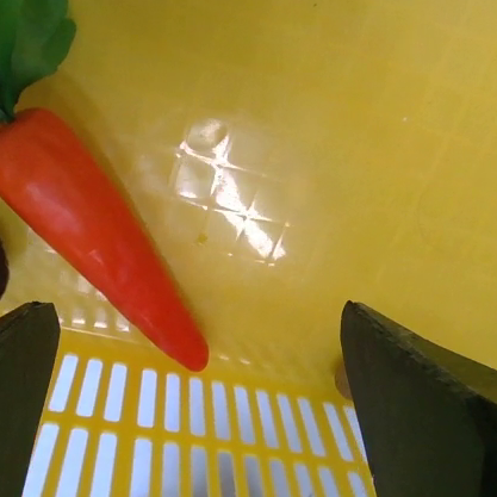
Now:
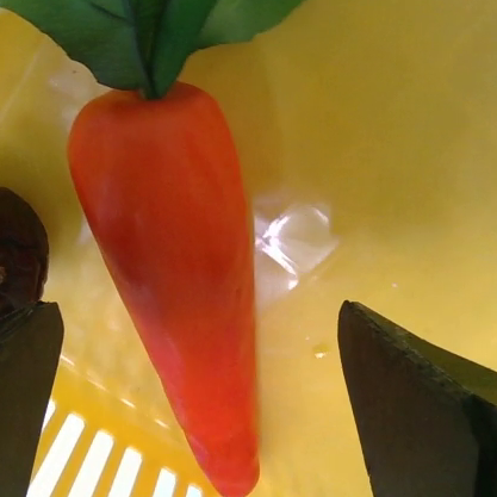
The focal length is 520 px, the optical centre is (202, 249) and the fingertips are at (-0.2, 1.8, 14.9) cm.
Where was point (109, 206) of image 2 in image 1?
[18, 197]
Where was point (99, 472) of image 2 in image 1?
[97, 385]
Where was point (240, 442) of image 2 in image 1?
[182, 327]
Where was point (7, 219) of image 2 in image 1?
out of view
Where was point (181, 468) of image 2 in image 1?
[159, 366]
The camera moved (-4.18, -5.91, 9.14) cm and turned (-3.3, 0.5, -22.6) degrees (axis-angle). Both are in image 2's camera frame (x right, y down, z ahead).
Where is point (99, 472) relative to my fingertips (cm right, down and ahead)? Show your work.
In image 1: (97, 385)
Lens distortion: small
With the camera's turn undone = (97, 385) rotated by (3.3, -0.5, 22.6) degrees = (55, 304)
Disparity in y = 304 - 472 = -168 px
Pixels from centre = 304 - 249 = 55 px
Depth = (focal length * move down - pixels from centre * move ahead) / disparity = (520 * (-5.91) - 55 * 9.14) / (-168) = (-3073.2 - 502.7) / (-168) = -3575.9 / (-168) = 21.3 cm
Right of the camera = (x - centre x) * depth / focal length = (99 - 202) * 21.3 / 520 = -4.2 cm
Down from the camera = (y - centre y) * depth / focal length = (472 - 249) * 21.3 / 520 = 9.1 cm
From the fingertips = (right, down, depth) - fingertips = (-4.2, 9.1, 21.3) - (-0.2, 1.8, 14.9) = (-4.0, 7.3, 6.4) cm
Between the fingers? no
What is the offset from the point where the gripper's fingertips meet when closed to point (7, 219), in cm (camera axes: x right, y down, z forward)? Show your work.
In image 1: out of view, so can't triangulate
Estimated depth ~ 16.0 cm
Right of the camera = (x - centre x) * depth / focal length = (7 - 202) * 16.0 / 520 = -6.0 cm
Down from the camera = (y - centre y) * depth / focal length = (219 - 249) * 16.0 / 520 = -0.9 cm
From the fingertips = (right, down, depth) - fingertips = (-6.0, -0.9, 16.0) - (-0.2, 1.8, 14.9) = (-5.8, -2.7, 1.1) cm
Between the fingers? no
